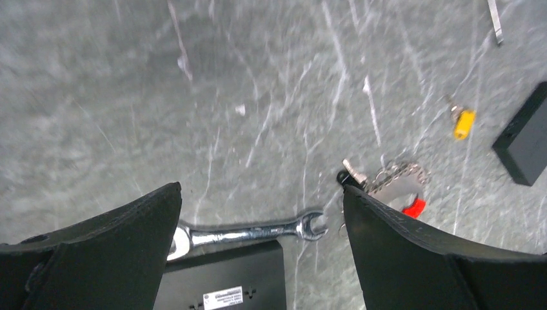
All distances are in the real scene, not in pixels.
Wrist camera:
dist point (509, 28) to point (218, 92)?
Approximately 486 millimeters
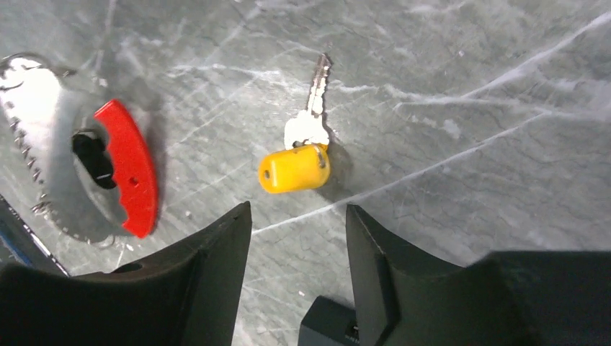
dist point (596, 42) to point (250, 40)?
Approximately 142 millimeters
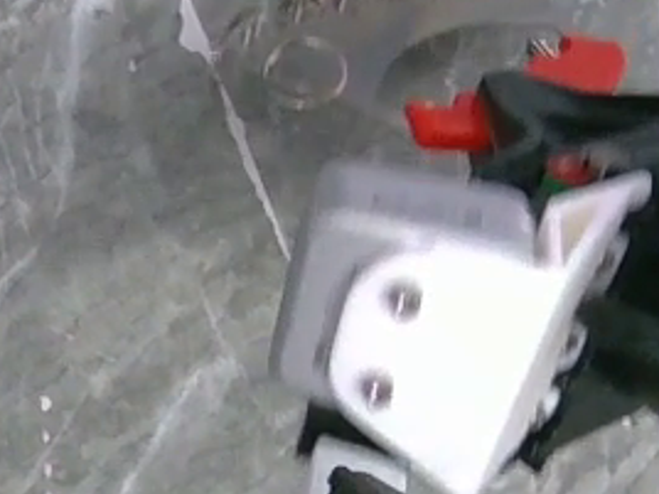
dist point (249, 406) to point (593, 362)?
Approximately 140 millimeters
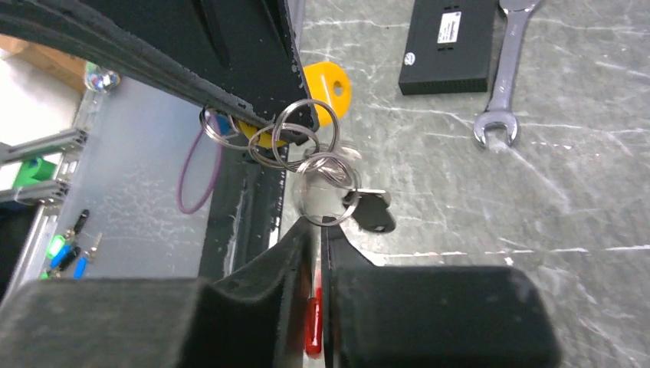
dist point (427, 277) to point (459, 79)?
Approximately 387 millimeters
